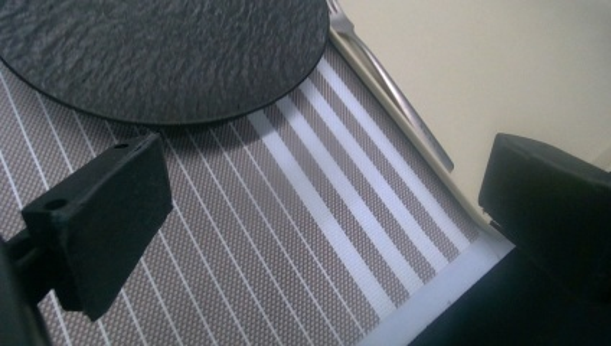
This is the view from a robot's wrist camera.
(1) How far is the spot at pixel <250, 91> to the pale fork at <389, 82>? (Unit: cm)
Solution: 10.7 centimetres
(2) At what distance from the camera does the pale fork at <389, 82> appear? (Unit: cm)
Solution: 23.1 centimetres
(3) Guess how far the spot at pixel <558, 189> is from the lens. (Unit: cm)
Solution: 6.8 centimetres
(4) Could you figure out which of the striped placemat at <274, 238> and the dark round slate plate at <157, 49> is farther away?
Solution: the dark round slate plate
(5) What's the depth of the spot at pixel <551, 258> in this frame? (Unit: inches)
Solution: 2.8 inches
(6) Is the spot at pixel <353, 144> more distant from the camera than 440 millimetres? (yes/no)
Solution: no
